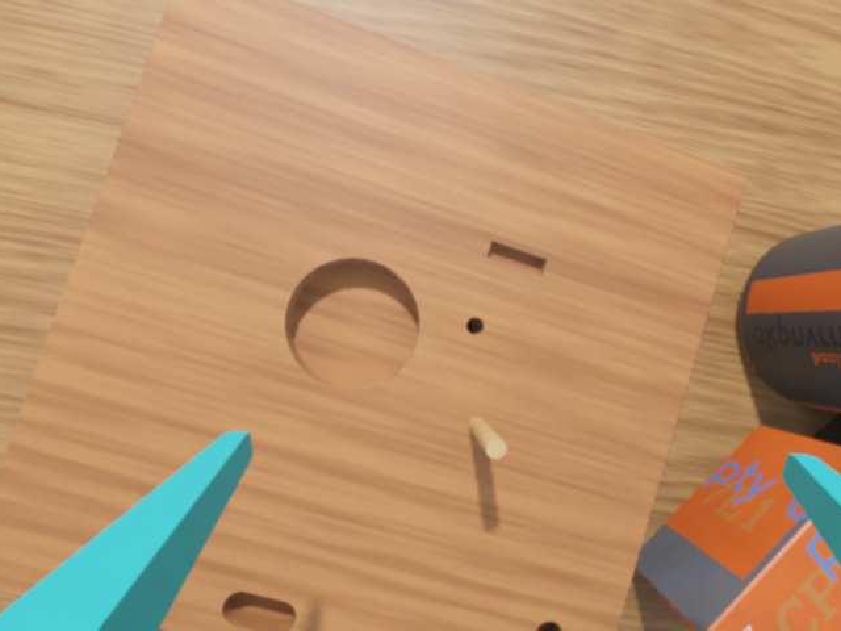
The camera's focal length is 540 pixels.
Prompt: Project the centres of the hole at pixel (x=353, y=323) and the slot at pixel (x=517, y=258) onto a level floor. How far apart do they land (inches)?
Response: 2.4

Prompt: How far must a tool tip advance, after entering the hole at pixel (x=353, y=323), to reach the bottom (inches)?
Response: 0.4

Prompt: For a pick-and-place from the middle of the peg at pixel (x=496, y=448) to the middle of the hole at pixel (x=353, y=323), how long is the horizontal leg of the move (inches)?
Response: 2.1

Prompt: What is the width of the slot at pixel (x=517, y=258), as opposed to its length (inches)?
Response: 0.2

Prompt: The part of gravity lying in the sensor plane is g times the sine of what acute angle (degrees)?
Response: 3

